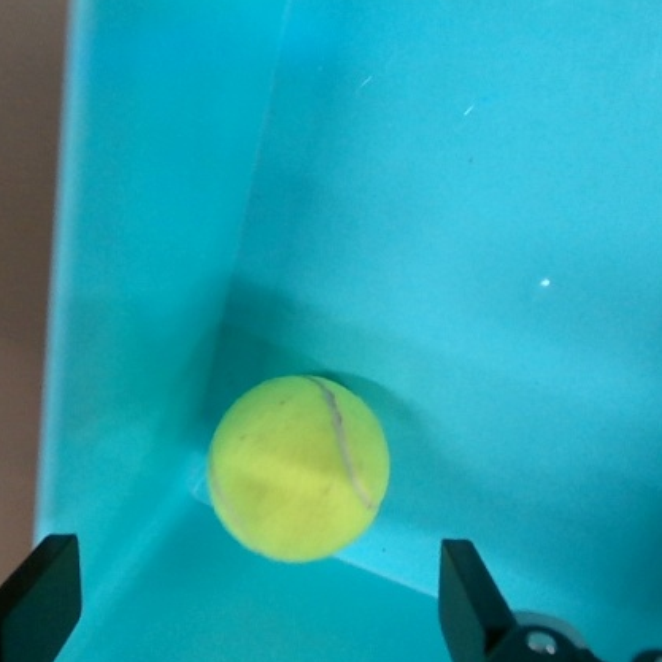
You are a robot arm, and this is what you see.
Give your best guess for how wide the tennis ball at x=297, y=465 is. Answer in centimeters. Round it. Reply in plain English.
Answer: The tennis ball at x=297, y=465 is roughly 7cm across.
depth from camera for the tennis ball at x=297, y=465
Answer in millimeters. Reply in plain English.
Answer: From the lens, the tennis ball at x=297, y=465 is about 208mm away.
